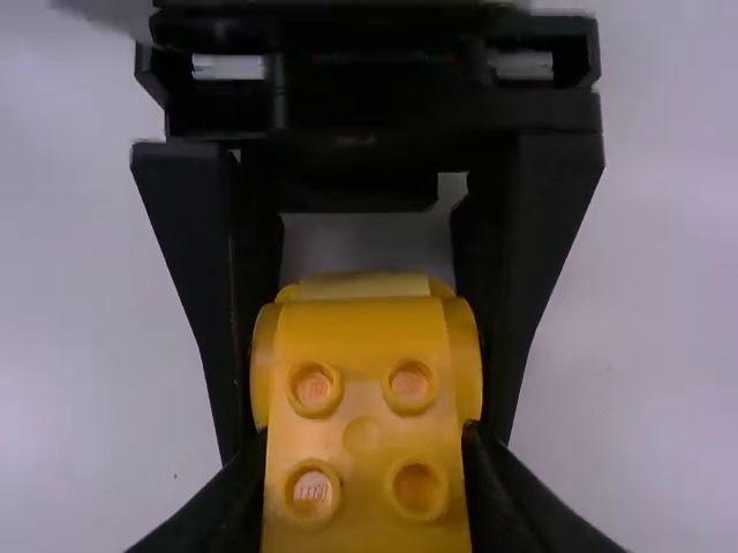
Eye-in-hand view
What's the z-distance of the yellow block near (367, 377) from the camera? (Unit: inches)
About 3.3 inches.
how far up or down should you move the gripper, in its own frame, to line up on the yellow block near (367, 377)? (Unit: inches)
Up 0.8 inches.
